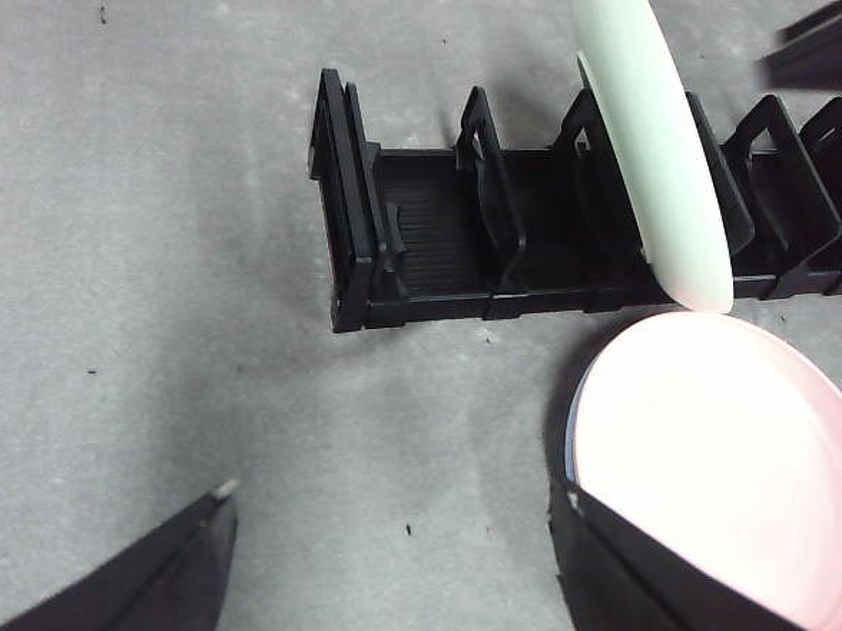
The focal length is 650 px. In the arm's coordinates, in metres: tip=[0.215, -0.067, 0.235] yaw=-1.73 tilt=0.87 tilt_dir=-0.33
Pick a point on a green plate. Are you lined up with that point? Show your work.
Green plate: at (649, 143)
Where the gripper would land if lowered vertically: (310, 620)
Error right in the picture ≈ 0.125 m
Error up in the picture ≈ 0.180 m
Picture right, in the arm's axes = (cos(yaw), sin(yaw)) = (cos(-1.73), sin(-1.73)) = (-0.159, -0.987)
Picture up, in the arm's axes = (-sin(yaw), cos(yaw)) = (0.987, -0.159)
Move = error right · picture right + error up · picture up = 0.125 · (-0.159, -0.987) + 0.180 · (0.987, -0.159) = (0.158, -0.152) m
Target = tip + move = (0.215, -0.067) + (0.158, -0.152) = (0.373, -0.219) m
Distance to move = √(0.158² + (-0.152)²) = 0.219 m
Lined up (within 0.02 m)? 0.219 ≥ 0.02, so no
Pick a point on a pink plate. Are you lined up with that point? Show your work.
Pink plate: at (713, 442)
Where the gripper would land if lowered vertically: (310, 620)
Error right in the picture ≈ 0.235 m
Error up in the picture ≈ 0.102 m
Picture right, in the arm's axes = (cos(yaw), sin(yaw)) = (cos(-1.73), sin(-1.73)) = (-0.159, -0.987)
Picture up, in the arm's axes = (-sin(yaw), cos(yaw)) = (0.987, -0.159)
Move = error right · picture right + error up · picture up = 0.235 · (-0.159, -0.987) + 0.102 · (0.987, -0.159) = (0.063, -0.248) m
Target = tip + move = (0.215, -0.067) + (0.063, -0.248) = (0.278, -0.315) m
Distance to move = √(0.063² + (-0.248)²) = 0.256 m
Lined up (within 0.02 m)? 0.256 ≥ 0.02, so no
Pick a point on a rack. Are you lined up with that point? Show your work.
Rack: at (426, 228)
Where the gripper would land if lowered vertically: (310, 620)
Error right in the picture ≈ 0.057 m
Error up in the picture ≈ 0.225 m
Picture right, in the arm's axes = (cos(yaw), sin(yaw)) = (cos(-1.73), sin(-1.73)) = (-0.159, -0.987)
Picture up, in the arm's axes = (-sin(yaw), cos(yaw)) = (0.987, -0.159)
Move = error right · picture right + error up · picture up = 0.057 · (-0.159, -0.987) + 0.225 · (0.987, -0.159) = (0.213, -0.092) m
Target = tip + move = (0.215, -0.067) + (0.213, -0.092) = (0.428, -0.159) m
Distance to move = √(0.213² + (-0.092)²) = 0.232 m
Lined up (within 0.02 m)? 0.232 ≥ 0.02, so no
